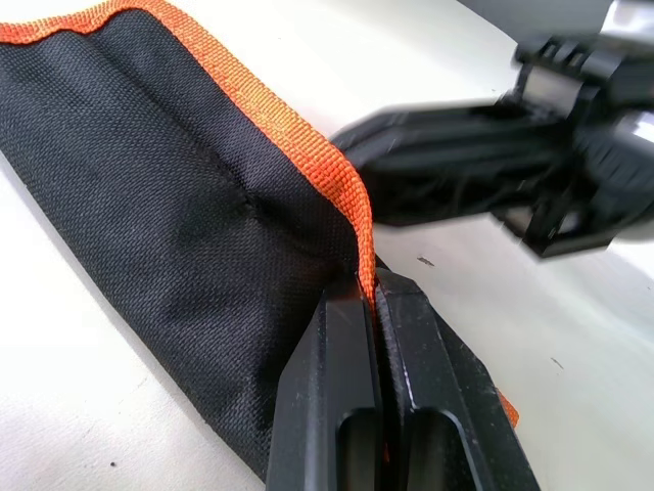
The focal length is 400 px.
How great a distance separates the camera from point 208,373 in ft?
0.279

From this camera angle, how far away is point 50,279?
0.096m

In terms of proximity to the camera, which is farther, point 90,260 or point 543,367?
point 543,367

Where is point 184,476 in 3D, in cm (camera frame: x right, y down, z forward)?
(-3.0, 4.9, 8.3)

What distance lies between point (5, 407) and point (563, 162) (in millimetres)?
144

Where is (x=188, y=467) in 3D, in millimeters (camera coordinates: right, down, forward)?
(-29, 48, 84)

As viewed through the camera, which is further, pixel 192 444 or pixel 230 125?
pixel 230 125

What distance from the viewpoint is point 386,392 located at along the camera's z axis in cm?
6.4

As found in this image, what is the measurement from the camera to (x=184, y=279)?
9.1 centimetres

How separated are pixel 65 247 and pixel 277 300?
0.057 meters

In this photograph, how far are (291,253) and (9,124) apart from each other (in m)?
0.081

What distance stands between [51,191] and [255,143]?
0.052 m

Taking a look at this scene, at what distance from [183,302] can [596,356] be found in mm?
170

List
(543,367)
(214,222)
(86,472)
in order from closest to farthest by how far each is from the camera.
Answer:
(86,472), (214,222), (543,367)

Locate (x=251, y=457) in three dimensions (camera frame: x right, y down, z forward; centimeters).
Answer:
(-1.5, 4.3, 7.9)

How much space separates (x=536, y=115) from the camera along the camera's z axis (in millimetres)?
116

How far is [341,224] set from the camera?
10.1 centimetres

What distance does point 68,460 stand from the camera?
7.8cm

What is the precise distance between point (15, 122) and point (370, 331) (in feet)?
0.346

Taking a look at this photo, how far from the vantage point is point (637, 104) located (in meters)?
0.100

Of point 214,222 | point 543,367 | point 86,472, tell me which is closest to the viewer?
point 86,472

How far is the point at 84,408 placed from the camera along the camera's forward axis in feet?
0.276

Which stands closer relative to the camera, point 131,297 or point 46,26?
point 131,297
